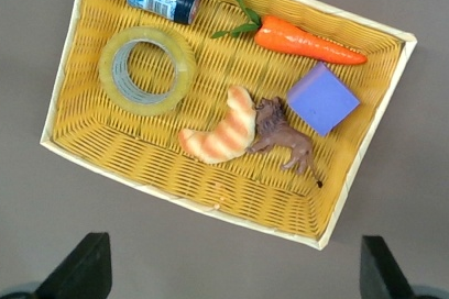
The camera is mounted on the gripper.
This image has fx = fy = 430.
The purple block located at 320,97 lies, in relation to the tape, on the right side of it in the image.
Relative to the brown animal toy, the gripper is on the left.
